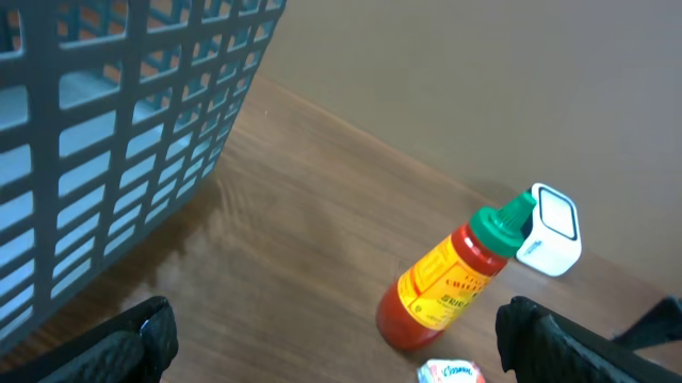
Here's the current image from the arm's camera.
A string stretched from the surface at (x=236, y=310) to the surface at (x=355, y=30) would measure 0.465 metres.
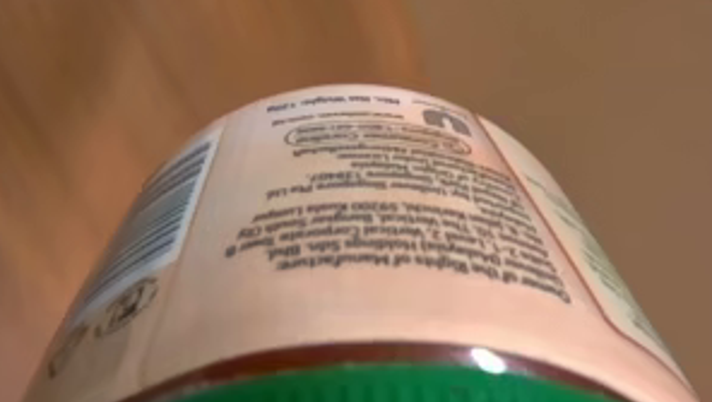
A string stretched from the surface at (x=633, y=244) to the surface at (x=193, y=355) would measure 0.648 metres.
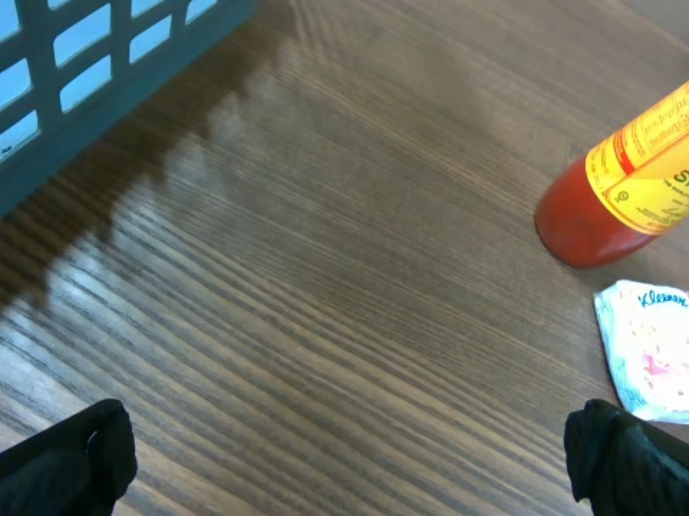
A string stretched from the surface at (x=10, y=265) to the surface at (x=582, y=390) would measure 0.275 metres.
